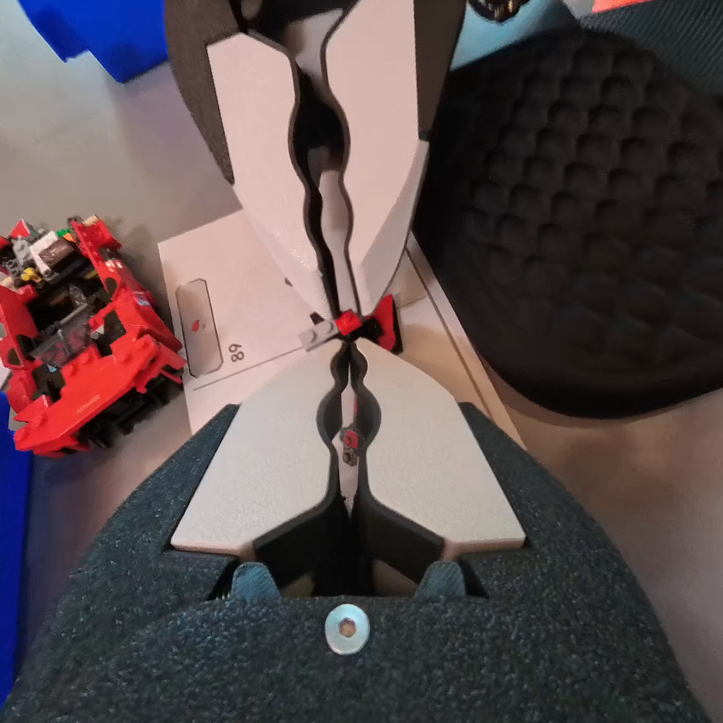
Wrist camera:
Depth estimate for pixel (145, 179), please.
1) 9 inches 2) 4 inches
=> 1
is pixel (109, 32) further away than 4 inches from cam
1) Yes 2) No
=> 1
Not the pixel distance, the real one: how far is pixel (145, 179) from pixel (109, 32)?
1) 1 inch 2) 2 inches 3) 4 inches 4) 3 inches
=> 3
Find the distance between pixel (108, 501) and the camera.
1) 6 inches 2) 25 inches 3) 12 inches
=> 1
How far does pixel (44, 438) lie from the point of view of this shot?
1) 9 inches 2) 5 inches
=> 2
Estimate the distance between the camera and pixel (214, 380).
1) 7 inches 2) 30 inches 3) 14 inches
=> 1
Is the distance from the camera to pixel (322, 552) greater than the distance to pixel (351, 145)?
1) Yes 2) No
=> 2
